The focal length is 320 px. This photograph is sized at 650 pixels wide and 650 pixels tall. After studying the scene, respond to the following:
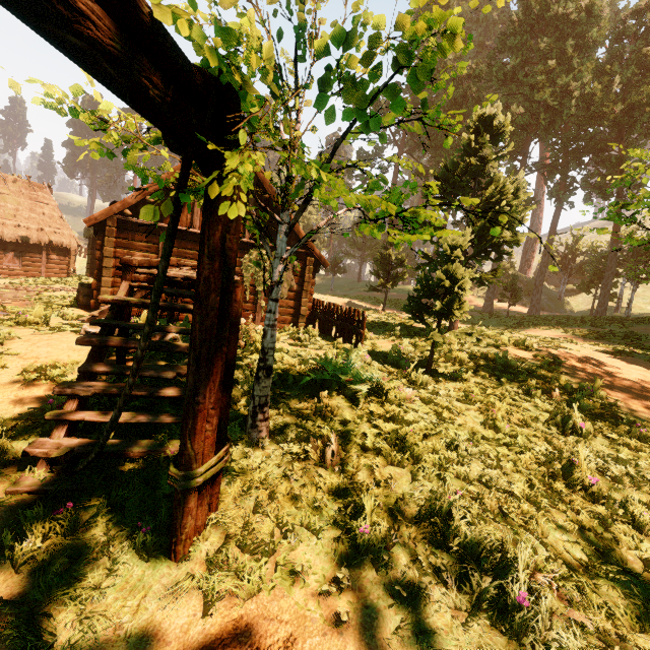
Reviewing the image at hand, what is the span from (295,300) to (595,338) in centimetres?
1795

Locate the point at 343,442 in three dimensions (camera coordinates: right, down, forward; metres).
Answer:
(0.24, 1.51, 4.17)

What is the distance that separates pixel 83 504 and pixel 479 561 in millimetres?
3584

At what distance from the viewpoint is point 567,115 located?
24.5 m

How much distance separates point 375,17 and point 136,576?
4.11 meters

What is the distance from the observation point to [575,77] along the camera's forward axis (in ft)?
83.7

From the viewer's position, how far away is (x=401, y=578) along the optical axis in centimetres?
255

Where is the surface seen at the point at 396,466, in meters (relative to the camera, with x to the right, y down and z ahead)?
(0.87, 1.72, 3.94)

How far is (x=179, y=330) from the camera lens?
4.74 meters

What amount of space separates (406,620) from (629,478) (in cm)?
442

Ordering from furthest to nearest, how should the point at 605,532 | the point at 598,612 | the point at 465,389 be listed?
the point at 465,389, the point at 605,532, the point at 598,612

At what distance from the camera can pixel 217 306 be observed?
237 cm

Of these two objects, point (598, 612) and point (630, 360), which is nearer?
point (598, 612)

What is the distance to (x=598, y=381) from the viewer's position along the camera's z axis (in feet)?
26.4

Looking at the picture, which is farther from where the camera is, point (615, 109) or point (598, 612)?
point (615, 109)

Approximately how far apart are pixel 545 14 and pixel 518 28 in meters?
1.90

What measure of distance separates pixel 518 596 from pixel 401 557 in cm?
85

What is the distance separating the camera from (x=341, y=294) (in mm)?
40844

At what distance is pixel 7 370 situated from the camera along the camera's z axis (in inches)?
217

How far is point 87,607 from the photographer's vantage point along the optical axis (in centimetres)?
222

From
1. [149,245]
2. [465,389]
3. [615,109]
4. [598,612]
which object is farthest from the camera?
[615,109]

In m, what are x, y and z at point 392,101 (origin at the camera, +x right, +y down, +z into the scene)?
(0.49, -1.63, 2.36)

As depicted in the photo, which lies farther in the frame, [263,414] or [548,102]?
[548,102]
